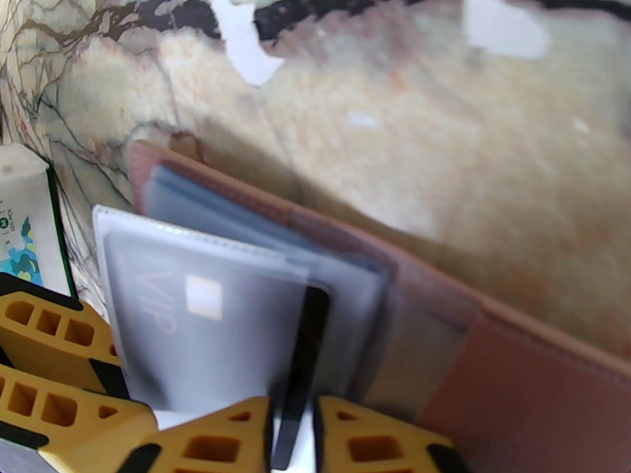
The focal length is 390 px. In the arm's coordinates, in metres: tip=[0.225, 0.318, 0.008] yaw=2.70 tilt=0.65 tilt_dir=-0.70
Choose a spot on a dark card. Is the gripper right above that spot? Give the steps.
Dark card: pixel (309, 340)
Where the gripper would land: (306, 380)
Offset right in the picture ≈ 0.004 m
Offset up in the picture ≈ 0.018 m
Picture right, in the arm's axes = (cos(yaw), sin(yaw)) = (cos(2.70), sin(2.70)) = (-0.904, 0.427)
Picture up, in the arm's axes = (-sin(yaw), cos(yaw)) = (-0.427, -0.904)
Move = offset right * picture right + offset up * picture up = 0.004 * (-0.904, 0.427) + 0.018 * (-0.427, -0.904) = (-0.011, -0.015) m
Goal = tip + move = (0.225, 0.318) + (-0.011, -0.015) = (0.214, 0.303) m
Distance to move = sqrt((-0.011)^2 + (-0.015)^2) = 0.019 m
Lined up (within 0.02 m)? 0.019 < 0.02, so yes
